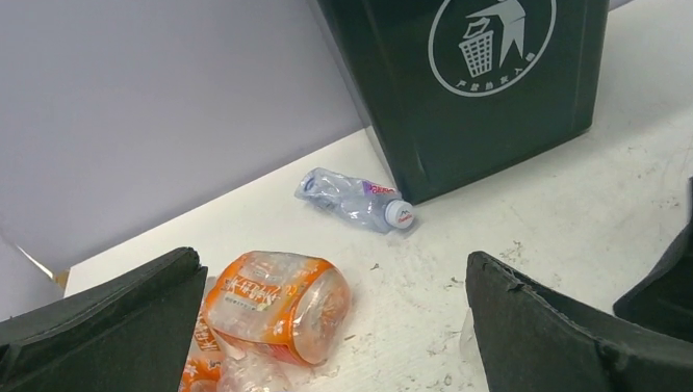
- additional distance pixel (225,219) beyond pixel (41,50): 5.2 inches
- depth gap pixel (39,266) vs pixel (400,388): 12.2 inches
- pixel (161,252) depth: 26.7 inches
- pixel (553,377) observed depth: 3.3 inches
